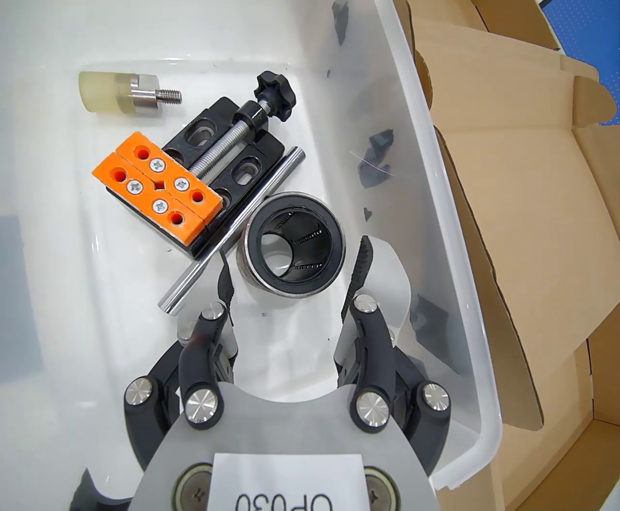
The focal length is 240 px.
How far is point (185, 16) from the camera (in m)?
0.182
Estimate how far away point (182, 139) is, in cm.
14.7
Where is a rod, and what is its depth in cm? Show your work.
Location: (237, 222)
Edge pixels: (164, 311), (301, 149)
Size in the image = √((301 - 164)² + (311 - 149)²) = 212 px
True size ≈ 14.7 cm
Depth = focal length × true size / size in the image = 240 × 14.7 / 212 = 16.6 cm
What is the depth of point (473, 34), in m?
0.181
